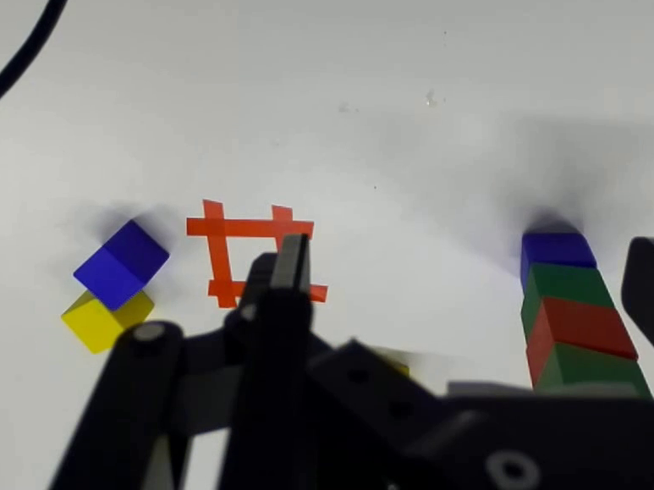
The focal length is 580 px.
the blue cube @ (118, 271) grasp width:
6.8cm.
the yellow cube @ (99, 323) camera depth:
52.8cm.
